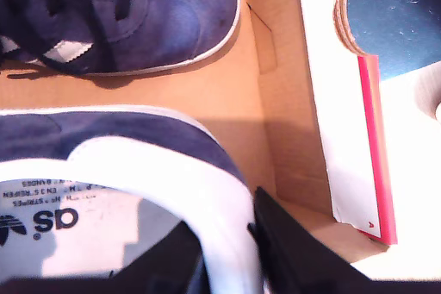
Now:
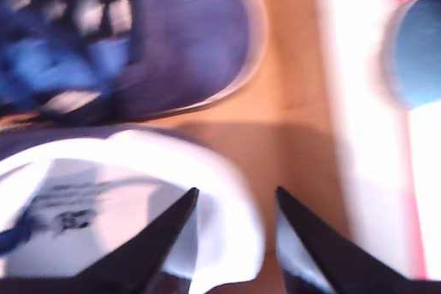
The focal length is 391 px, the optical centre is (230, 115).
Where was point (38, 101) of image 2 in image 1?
[41, 49]
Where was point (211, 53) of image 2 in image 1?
[192, 15]
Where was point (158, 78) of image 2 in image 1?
[144, 35]
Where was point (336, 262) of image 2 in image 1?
on the gripper
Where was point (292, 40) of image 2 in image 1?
[265, 7]
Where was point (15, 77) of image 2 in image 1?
[20, 24]
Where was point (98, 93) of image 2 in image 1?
[92, 44]
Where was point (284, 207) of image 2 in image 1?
on the gripper
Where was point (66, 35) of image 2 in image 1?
out of view
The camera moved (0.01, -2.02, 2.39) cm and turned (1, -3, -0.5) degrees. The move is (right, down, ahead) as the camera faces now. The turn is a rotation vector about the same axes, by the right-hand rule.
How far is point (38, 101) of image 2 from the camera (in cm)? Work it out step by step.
Match in image 1: (41, 49)
Lens distortion: small
Without the rotation = (41, 49) rotated by (-1, 3, 0.5) degrees = (67, 56)
Disparity in y = 56 − 101 = -45 px
Pixels from centre = 56 − 115 = -59 px
Depth = (focal length × move down − pixels from centre × move ahead) ÷ disparity = (391 × (-2.02) − (-59) × 2.39) ÷ (-45) = (-789.82 − (-141.01)) ÷ (-45) = -648.81 ÷ (-45) = 14.4 cm
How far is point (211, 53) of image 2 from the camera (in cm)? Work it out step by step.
Match in image 1: (192, 15)
Lens distortion: small
Without the rotation = (192, 15) rotated by (-1, 3, 0.5) degrees = (214, 22)
Disparity in y = 22 − 53 = -31 px
Pixels from centre = 22 − 115 = -93 px
Depth = (focal length × move down − pixels from centre × move ahead) ÷ disparity = (391 × (-2.02) − (-93) × 2.39) ÷ (-31) = (-789.82 − (-222.27)) ÷ (-31) = -567.55 ÷ (-31) = 18.3 cm
